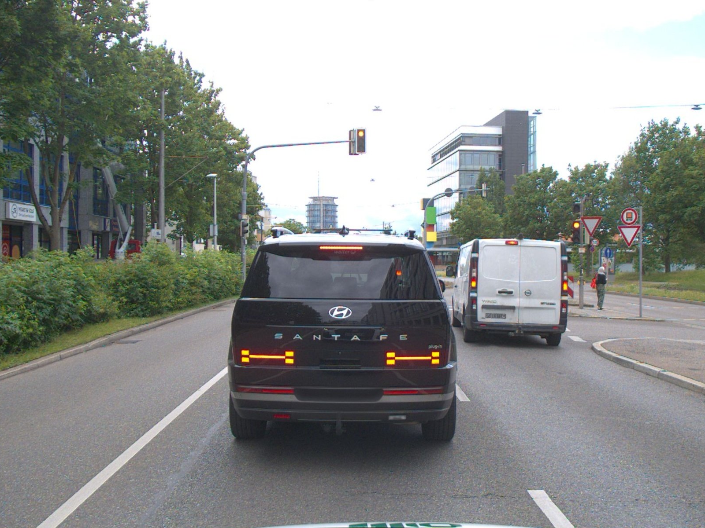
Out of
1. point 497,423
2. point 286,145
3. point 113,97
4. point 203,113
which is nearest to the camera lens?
point 497,423

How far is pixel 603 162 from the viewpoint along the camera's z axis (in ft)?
195

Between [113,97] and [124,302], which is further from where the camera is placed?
[113,97]

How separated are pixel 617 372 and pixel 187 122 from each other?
3776 centimetres

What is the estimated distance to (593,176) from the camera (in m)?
59.8

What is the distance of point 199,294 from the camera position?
2185 centimetres

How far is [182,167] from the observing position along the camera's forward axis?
42729 millimetres

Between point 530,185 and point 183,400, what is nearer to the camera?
point 183,400

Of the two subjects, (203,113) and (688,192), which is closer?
(688,192)

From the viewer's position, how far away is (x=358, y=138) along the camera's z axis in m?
28.1

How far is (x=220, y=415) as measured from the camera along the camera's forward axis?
23.2ft

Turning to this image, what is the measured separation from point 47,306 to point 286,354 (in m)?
8.71

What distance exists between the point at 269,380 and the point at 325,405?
44 centimetres

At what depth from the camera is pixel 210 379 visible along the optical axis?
944 centimetres

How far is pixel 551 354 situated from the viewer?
38.9ft

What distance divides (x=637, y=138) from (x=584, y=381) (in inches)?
2406

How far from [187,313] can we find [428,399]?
15977 millimetres

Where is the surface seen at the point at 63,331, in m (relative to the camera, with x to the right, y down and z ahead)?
(-5.83, 1.30, 14.51)

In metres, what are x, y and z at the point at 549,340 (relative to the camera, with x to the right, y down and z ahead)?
(3.82, 1.42, 13.70)

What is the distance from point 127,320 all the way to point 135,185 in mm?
28221

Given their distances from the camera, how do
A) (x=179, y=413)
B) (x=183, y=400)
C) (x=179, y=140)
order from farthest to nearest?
(x=179, y=140), (x=183, y=400), (x=179, y=413)

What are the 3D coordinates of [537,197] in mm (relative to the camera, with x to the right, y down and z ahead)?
(16787, -5778, 64144)

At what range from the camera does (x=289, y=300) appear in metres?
5.18
